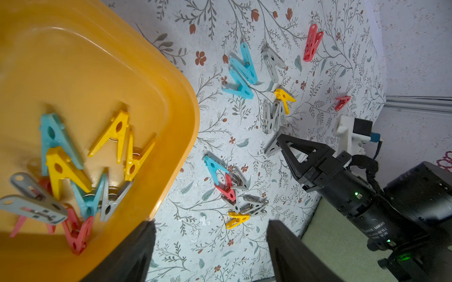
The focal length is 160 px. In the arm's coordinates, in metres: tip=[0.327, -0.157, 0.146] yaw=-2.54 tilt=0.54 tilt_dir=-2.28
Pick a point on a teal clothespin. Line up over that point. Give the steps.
Teal clothespin: pixel (212, 166)
Where the gripper would land: (176, 169)
Error right in the picture ~ 0.075 m
Error up in the picture ~ -0.044 m
Picture right, in the arm's axes = (cos(yaw), sin(yaw)) = (cos(-2.54), sin(-2.54)) = (-0.824, -0.566)
Picture up, in the arm's axes = (-sin(yaw), cos(yaw)) = (0.566, -0.824)
Move = error right * picture right + error up * picture up = 0.075 * (-0.824, -0.566) + (-0.044) * (0.566, -0.824) = (-0.087, -0.006) m
Target = tip + move = (0.327, -0.157) + (-0.087, -0.006) = (0.240, -0.163) m
Length of the move = sqrt((-0.087)**2 + (-0.006)**2) = 0.087 m
Already lined up (within 0.02 m)? 0.087 >= 0.02, so no
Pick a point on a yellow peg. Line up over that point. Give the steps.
Yellow peg: pixel (63, 169)
Where the gripper would land: (176, 169)
Error right in the picture ~ -0.095 m
Error up in the picture ~ 0.005 m
Picture right, in the arm's axes = (cos(yaw), sin(yaw)) = (cos(-2.54), sin(-2.54)) = (-0.824, -0.566)
Picture up, in the arm's axes = (-sin(yaw), cos(yaw)) = (0.566, -0.824)
Move = error right * picture right + error up * picture up = -0.095 * (-0.824, -0.566) + 0.005 * (0.566, -0.824) = (0.081, 0.050) m
Target = tip + move = (0.327, -0.157) + (0.081, 0.050) = (0.408, -0.107) m
Length of the move = sqrt(0.081**2 + 0.050**2) = 0.095 m
Already lined up (within 0.02 m)? 0.095 >= 0.02, so no
